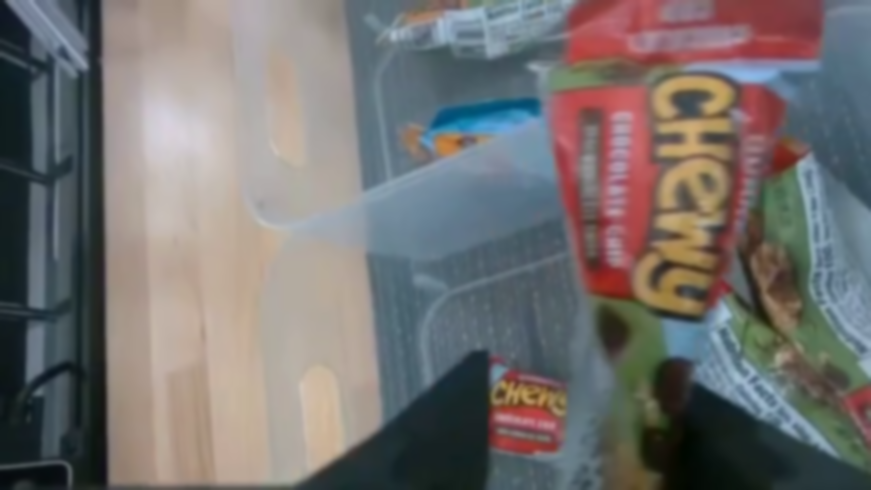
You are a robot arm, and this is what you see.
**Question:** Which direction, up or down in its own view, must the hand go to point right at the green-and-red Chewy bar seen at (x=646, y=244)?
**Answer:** up

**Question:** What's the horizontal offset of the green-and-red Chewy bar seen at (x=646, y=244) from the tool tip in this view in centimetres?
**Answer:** 0.8 to the right

